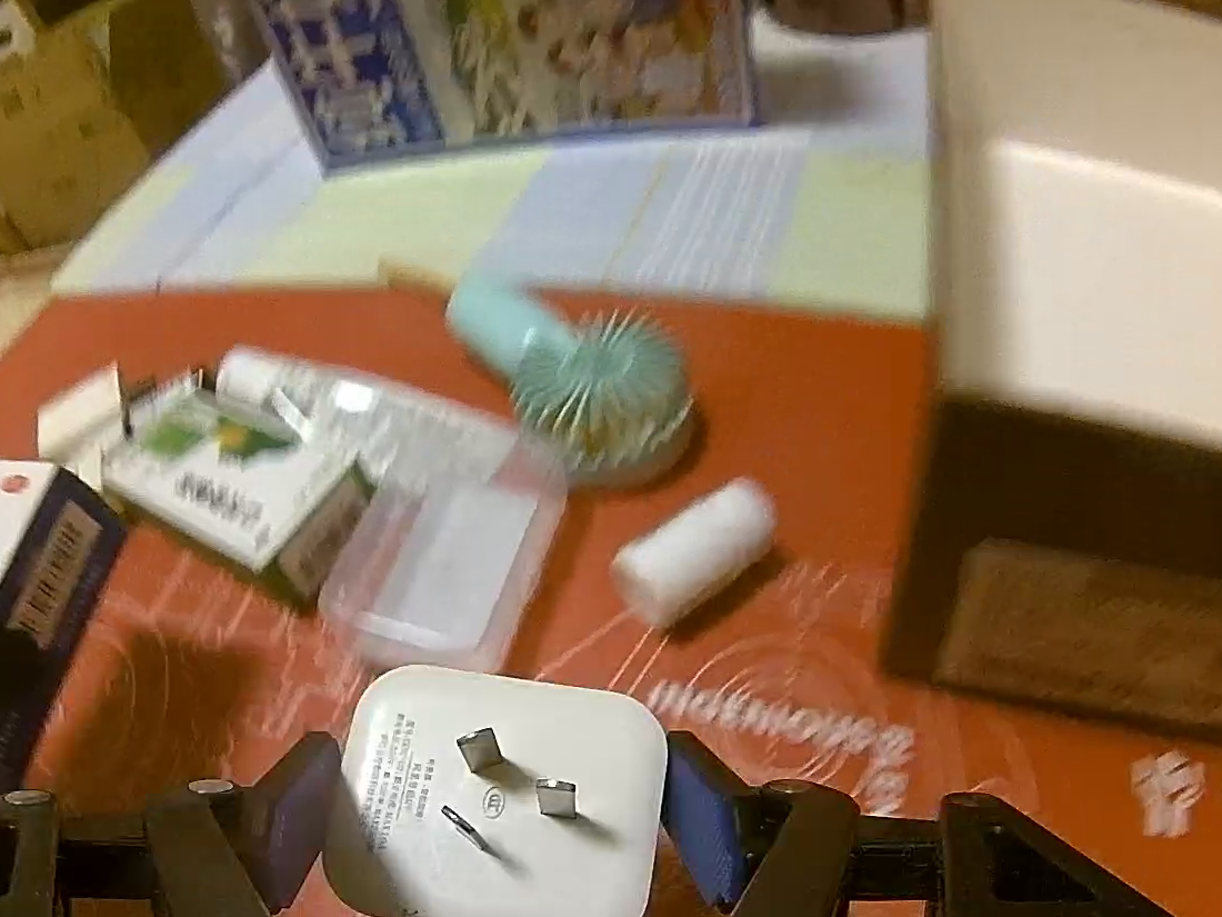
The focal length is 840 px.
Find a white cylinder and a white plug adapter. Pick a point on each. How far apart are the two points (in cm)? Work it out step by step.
White cylinder: pixel (697, 559), depth: about 24.0 cm
White plug adapter: pixel (502, 820), depth: about 12.2 cm
Offset across the image: about 6.9 cm
Depth offset = 24.0 - 12.2 = 11.8 cm
Distance = sqrt(offset across the image^2 + depth offset^2) = sqrt(6.9^2 + 11.8^2) = 13.7 cm
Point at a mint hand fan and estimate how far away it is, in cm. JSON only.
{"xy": [591, 392], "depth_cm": 27.8}
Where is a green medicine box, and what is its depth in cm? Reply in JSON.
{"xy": [236, 492], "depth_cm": 29.6}
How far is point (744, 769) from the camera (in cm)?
22.2
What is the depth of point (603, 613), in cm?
26.5
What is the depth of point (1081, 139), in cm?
32.8
